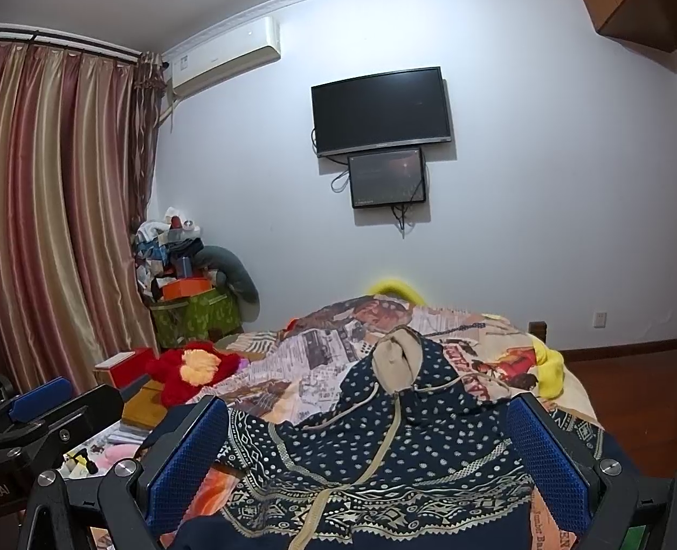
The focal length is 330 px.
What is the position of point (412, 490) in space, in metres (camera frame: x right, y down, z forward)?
(0.079, 0.242, 0.309)

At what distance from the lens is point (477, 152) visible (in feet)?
5.197

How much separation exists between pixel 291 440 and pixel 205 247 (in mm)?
1590

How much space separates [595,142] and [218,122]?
7.773ft

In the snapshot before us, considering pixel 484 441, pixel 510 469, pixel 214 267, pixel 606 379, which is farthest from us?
pixel 214 267

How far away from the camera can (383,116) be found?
1.627 metres

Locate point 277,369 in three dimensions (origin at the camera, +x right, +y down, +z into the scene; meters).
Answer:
(-0.171, 0.259, 0.882)

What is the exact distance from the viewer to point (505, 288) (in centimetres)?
167.8

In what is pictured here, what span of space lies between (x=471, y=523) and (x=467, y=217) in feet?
5.400

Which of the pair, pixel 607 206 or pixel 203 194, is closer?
pixel 607 206

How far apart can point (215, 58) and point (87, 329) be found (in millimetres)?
1867

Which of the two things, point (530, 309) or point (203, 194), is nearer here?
point (530, 309)

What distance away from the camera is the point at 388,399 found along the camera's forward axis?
24.28 inches

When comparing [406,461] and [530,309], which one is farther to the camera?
[530,309]

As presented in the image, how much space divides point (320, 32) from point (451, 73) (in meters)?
0.863

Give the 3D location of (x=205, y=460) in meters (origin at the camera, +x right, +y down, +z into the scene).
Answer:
(-0.044, 0.058, 0.088)

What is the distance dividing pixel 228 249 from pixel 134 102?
4.568 feet

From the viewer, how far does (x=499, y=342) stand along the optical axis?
0.776 meters

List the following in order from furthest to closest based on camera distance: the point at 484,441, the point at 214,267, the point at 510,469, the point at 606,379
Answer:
the point at 214,267, the point at 606,379, the point at 484,441, the point at 510,469

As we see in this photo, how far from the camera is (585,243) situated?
148.1cm

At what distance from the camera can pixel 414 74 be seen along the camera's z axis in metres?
1.528

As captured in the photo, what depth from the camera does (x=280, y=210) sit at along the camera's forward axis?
1.980m

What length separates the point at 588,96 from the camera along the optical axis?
4.241 feet
